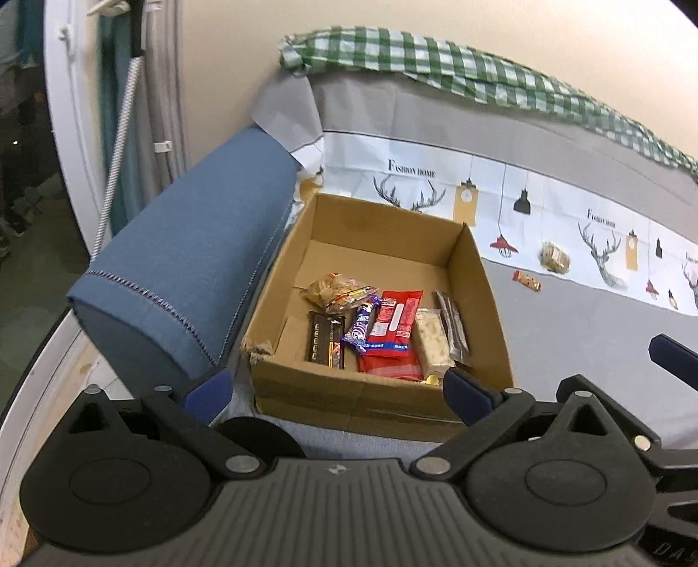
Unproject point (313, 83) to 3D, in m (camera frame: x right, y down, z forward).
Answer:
(-0.058, -0.464, 0.618)

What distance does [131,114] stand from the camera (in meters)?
0.582

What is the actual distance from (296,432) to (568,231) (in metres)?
0.802

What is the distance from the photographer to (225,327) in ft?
1.190

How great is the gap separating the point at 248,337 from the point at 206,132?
0.882 m

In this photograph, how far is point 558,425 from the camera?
0.222ft

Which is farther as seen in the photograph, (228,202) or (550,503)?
(228,202)

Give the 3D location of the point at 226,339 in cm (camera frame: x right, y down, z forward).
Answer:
(-13.5, 5.7, 36.9)

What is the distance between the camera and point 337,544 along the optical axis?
3.9 cm

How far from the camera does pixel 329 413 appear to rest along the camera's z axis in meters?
0.324

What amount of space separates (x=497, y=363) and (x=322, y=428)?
0.212m

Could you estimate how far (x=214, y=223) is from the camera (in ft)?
1.273

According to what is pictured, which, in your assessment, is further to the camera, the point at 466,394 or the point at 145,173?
the point at 145,173

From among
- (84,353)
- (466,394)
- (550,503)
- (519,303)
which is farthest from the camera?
(84,353)

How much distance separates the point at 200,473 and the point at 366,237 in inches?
20.19

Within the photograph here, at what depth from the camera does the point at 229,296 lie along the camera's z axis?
1.221ft

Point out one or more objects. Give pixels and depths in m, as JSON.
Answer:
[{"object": "small red bar", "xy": [527, 280], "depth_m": 0.589}, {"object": "open cardboard box", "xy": [349, 401], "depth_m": 0.300}, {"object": "purple wrapper", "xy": [360, 327], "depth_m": 0.405}, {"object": "dark chocolate bar", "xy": [327, 345], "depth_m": 0.389}, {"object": "peanut bag", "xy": [338, 290], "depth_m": 0.410}, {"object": "silver sachet", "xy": [454, 327], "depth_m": 0.428}]

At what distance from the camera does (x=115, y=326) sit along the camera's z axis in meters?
0.258
